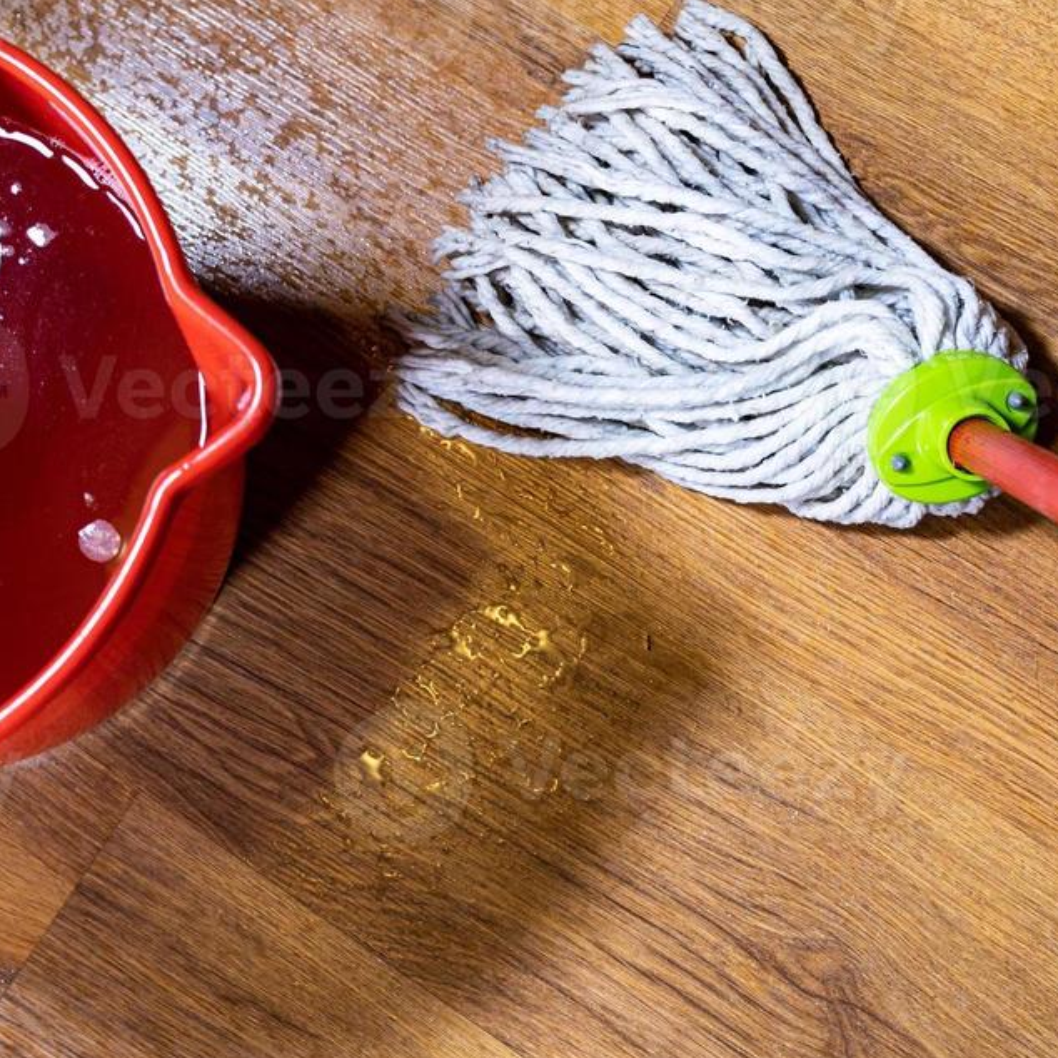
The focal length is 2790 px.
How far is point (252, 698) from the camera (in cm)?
116.1
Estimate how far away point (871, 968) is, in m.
1.140
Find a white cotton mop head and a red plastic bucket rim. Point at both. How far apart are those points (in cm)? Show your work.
White cotton mop head: at (690, 284), depth ≈ 109.8 cm
Red plastic bucket rim: at (157, 501), depth ≈ 96.0 cm
Gap across the image ≈ 20.8 cm
Depth gap = 109.8 − 96.0 = 13.8 cm
Distance = √(gap across the image² + depth gap²) = √(20.8² + 13.8²) = 25.0 cm
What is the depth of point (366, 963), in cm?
114.8
